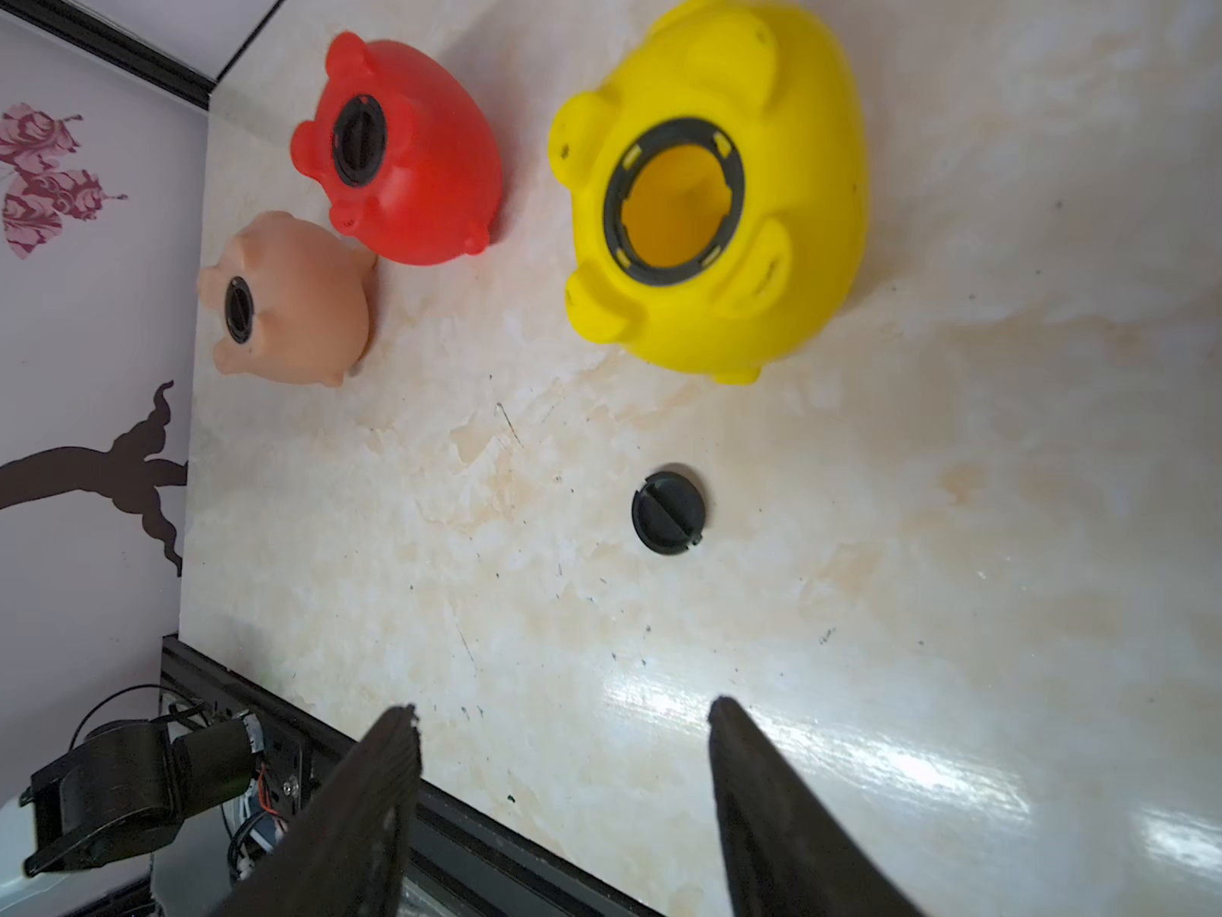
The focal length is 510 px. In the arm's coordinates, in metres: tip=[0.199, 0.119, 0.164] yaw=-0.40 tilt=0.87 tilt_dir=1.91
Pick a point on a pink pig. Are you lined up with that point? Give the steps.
Pink pig: pixel (286, 278)
Spot straight below the gripper: (794, 614)
Gap right in the image: about -0.293 m
Gap up in the image: about 0.185 m
Image right, in the arm's axes = (cos(yaw), sin(yaw)) = (cos(-0.40), sin(-0.40)) = (0.921, -0.389)
Image up, in the arm's axes = (-sin(yaw), cos(yaw)) = (0.389, 0.921)
Move = gap right * image right + gap up * image up = -0.293 * (0.921, -0.389) + 0.185 * (0.389, 0.921) = (-0.198, 0.284) m
Goal = tip + move = (0.199, 0.119) + (-0.198, 0.284) = (0.001, 0.403) m
Distance to move = sqrt((-0.198)^2 + 0.284^2) = 0.346 m
Lined up (within 0.02 m)? 0.346 >= 0.02, so no
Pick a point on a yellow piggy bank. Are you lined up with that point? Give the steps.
Yellow piggy bank: pixel (709, 154)
Spot straight below the gripper: (794, 614)
Gap right in the image: about 0.005 m (measured in the arm's xy plane; from this camera angle, the point appears left of the landing spot)
Gap up in the image: about 0.141 m
Image right, in the arm's axes = (cos(yaw), sin(yaw)) = (cos(-0.40), sin(-0.40)) = (0.921, -0.389)
Image up, in the arm's axes = (-sin(yaw), cos(yaw)) = (0.389, 0.921)
Move = gap right * image right + gap up * image up = 0.005 * (0.921, -0.389) + 0.141 * (0.389, 0.921) = (0.059, 0.128) m
Goal = tip + move = (0.199, 0.119) + (0.059, 0.128) = (0.258, 0.247) m
Distance to move = sqrt(0.059^2 + 0.128^2) = 0.141 m
Lined up (within 0.02 m)? 0.141 >= 0.02, so no
